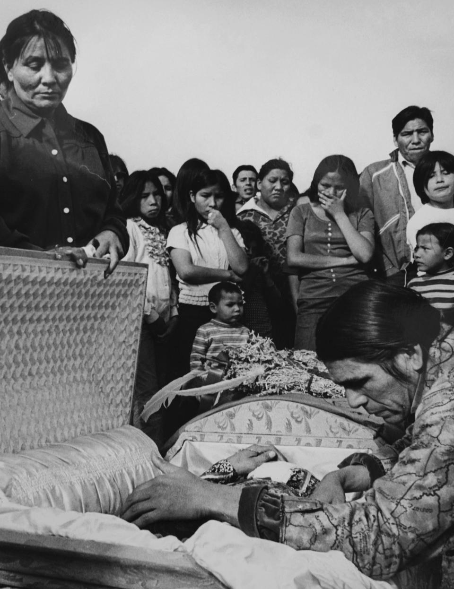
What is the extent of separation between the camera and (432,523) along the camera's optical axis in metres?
1.42

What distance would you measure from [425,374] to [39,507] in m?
0.86

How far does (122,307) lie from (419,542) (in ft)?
4.06

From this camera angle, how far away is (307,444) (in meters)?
2.60

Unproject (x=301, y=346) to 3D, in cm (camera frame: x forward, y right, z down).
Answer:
(318, 32, 22)

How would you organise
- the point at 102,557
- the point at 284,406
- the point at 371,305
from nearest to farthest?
the point at 102,557
the point at 371,305
the point at 284,406

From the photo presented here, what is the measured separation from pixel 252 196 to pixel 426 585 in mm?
2028

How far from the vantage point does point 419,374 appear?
5.33ft

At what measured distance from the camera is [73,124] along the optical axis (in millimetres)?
2789

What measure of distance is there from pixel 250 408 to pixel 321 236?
82 centimetres

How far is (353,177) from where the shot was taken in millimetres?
2980

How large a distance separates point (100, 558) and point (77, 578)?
0.07m

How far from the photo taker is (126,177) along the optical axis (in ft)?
10.1

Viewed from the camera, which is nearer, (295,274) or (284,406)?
(284,406)

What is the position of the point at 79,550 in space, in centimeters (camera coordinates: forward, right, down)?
(140, -27, 47)

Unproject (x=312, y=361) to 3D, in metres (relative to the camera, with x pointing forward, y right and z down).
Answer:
(3.05, 0.35, 0.27)

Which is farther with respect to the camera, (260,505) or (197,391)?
(197,391)

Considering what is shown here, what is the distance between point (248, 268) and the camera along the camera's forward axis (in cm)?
334

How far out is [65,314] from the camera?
217 centimetres

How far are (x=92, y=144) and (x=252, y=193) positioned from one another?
2.42ft

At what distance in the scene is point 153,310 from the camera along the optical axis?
323cm

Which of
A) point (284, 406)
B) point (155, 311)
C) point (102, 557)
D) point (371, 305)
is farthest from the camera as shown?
point (155, 311)

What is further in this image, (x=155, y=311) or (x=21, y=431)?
(x=155, y=311)
